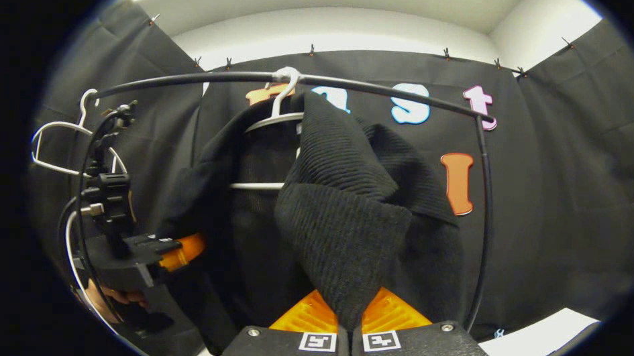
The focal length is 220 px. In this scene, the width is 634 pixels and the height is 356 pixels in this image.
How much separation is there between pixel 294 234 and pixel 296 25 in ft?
6.050

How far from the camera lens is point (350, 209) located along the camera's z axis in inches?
4.24

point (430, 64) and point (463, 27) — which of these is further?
point (463, 27)

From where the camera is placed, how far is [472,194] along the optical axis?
80.5 centimetres

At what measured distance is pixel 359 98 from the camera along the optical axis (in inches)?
40.36

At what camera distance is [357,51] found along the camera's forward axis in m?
1.083

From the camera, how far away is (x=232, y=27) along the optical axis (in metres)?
1.353

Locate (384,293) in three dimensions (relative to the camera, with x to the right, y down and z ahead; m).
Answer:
(0.035, 0.074, 0.099)

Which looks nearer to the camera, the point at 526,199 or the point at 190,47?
the point at 526,199

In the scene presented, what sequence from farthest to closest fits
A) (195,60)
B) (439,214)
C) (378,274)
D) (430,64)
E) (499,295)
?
(195,60) > (430,64) > (499,295) > (439,214) > (378,274)

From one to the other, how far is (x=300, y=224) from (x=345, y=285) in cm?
4.6

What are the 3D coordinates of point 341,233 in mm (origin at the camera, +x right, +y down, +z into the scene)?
(12, 32, 105)

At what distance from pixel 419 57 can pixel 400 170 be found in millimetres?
1252

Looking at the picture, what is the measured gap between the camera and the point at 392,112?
970 mm

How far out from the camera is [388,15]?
1.273m

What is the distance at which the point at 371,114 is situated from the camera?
0.996 m

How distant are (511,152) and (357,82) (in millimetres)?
1015

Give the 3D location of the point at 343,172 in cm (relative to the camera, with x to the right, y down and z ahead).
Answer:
(1.5, -0.3, 11.9)

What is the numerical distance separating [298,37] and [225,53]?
59.3 cm

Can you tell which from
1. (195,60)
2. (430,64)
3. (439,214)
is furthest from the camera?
(195,60)

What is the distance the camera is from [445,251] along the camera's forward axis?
147 millimetres

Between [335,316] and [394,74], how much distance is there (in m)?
1.233

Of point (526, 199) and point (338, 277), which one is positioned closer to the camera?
point (338, 277)
